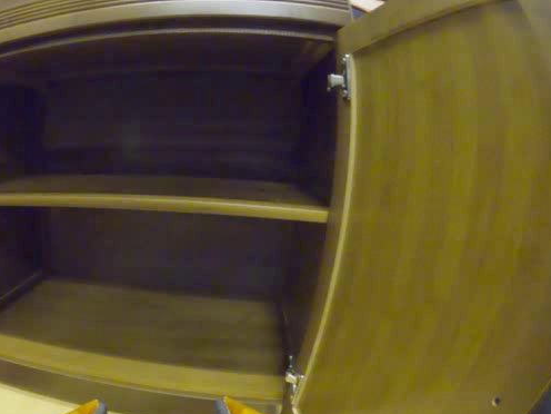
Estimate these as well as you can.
How far is the bottom board at <136, 331> from me, looking through this camera (millimeters)? Just the number.
Answer:
525
Could you check which is nearer to the camera, the point at <127, 301> or the point at <348, 283>?
Answer:
point at <348, 283>
depth check: the point at <104, 376> beyond the point at <1, 151>? Yes or no?
Answer:
no
Of the point at <366, 81> and the point at <429, 371>, which lies nearer to the camera?
Answer:
point at <429, 371>
Can you measure the bottom board at <136, 331> to the point at <348, 283> (millimeters)? Just the number.
Answer:
389
distance from camera to the point at <180, 59> (millimeters)? Just the number.
Answer:
465
